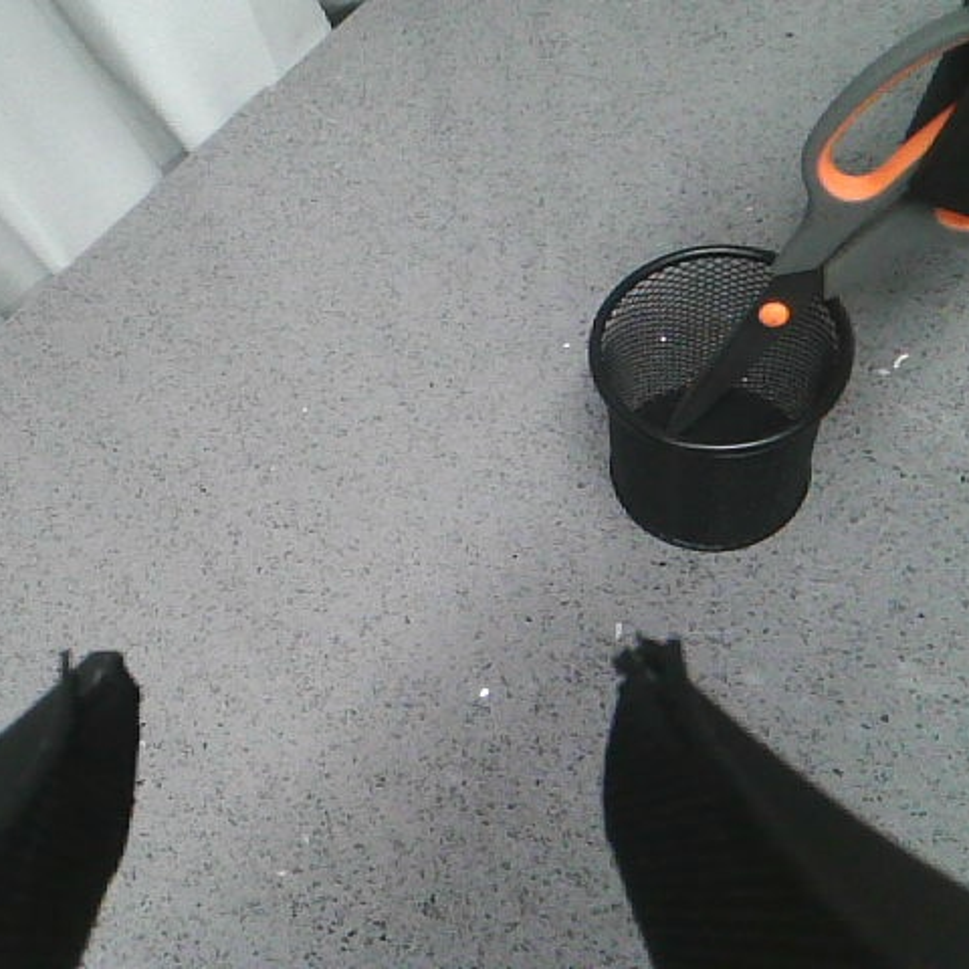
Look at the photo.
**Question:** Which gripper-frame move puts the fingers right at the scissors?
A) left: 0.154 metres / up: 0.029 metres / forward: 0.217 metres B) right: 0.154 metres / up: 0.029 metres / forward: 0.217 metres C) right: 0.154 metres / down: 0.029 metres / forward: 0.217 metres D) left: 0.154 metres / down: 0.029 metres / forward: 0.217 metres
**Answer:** B

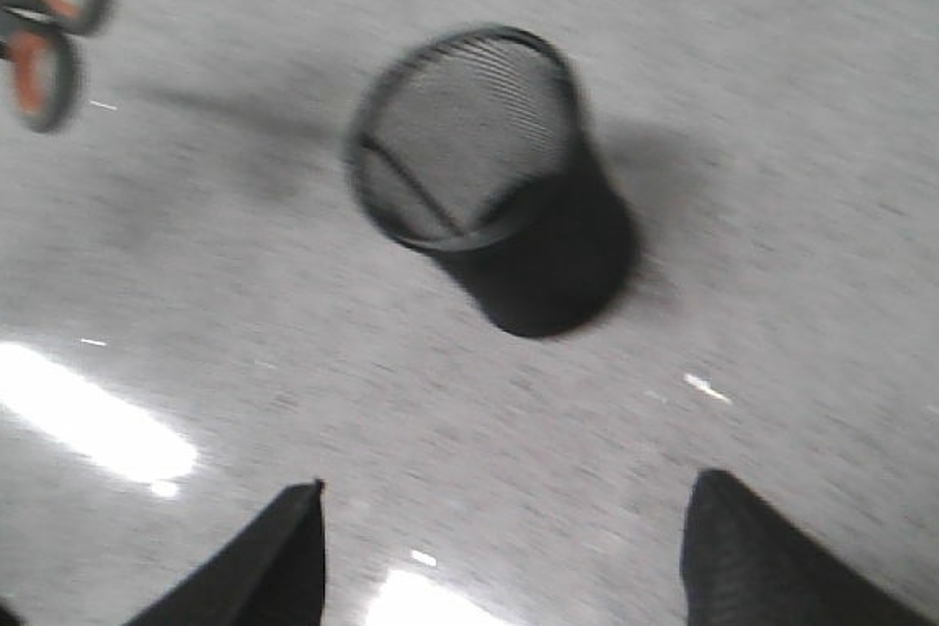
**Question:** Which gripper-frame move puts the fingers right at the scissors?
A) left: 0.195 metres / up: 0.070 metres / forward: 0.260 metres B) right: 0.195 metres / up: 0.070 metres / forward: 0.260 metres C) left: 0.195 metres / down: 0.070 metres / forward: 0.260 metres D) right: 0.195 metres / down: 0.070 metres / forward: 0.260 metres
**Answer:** A

